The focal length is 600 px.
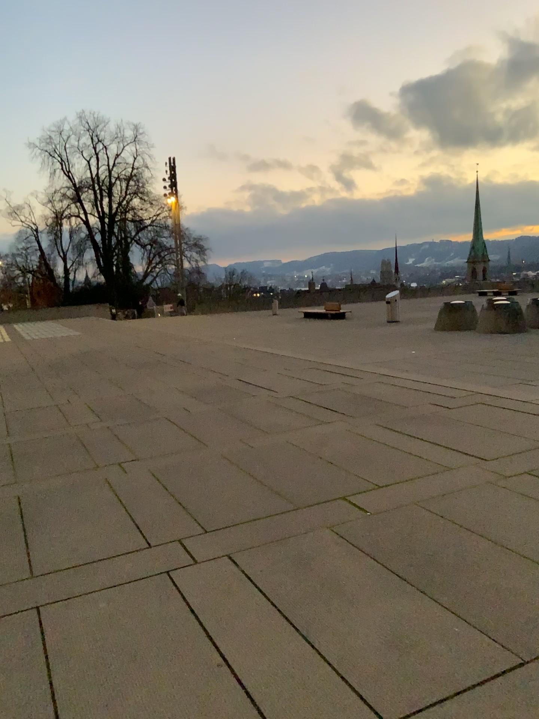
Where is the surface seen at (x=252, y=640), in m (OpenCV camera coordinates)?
(-0.08, 1.39, 2.88)

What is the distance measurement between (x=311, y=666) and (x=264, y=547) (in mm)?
1211

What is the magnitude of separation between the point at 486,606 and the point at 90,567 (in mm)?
2320

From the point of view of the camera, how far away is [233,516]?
4371 mm

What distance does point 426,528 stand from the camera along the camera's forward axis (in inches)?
156

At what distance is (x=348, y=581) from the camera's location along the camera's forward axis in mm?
3361

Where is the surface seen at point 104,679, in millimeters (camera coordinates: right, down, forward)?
(-733, 1462, 2662)

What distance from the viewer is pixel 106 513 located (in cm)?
454

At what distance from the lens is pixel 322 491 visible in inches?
187

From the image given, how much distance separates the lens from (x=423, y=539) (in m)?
3.80

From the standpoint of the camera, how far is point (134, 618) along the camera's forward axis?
3.13 m

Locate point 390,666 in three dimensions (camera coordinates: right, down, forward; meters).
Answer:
(0.54, 1.38, 2.63)

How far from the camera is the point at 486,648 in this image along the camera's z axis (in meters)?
2.71

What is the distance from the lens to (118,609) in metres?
3.22
